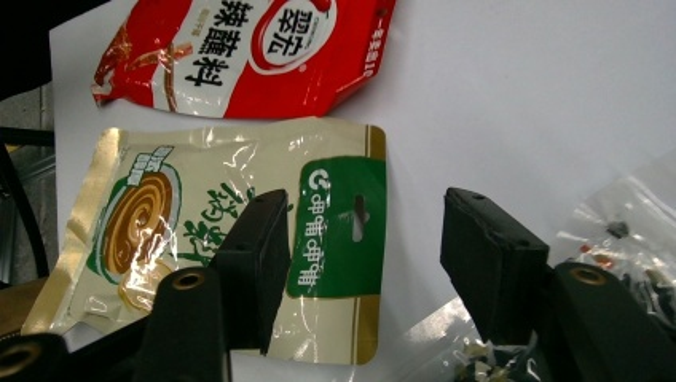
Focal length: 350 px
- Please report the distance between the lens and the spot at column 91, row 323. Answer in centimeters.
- 17.2 centimeters, roughly.
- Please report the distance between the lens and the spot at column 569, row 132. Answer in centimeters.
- 17.8 centimeters, roughly.
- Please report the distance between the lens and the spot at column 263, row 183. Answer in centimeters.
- 19.8 centimeters, roughly.
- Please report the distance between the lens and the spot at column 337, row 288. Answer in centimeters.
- 15.4 centimeters, roughly.
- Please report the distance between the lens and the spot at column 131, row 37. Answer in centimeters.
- 25.2 centimeters, roughly.
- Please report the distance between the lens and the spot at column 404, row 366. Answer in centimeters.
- 14.7 centimeters, roughly.
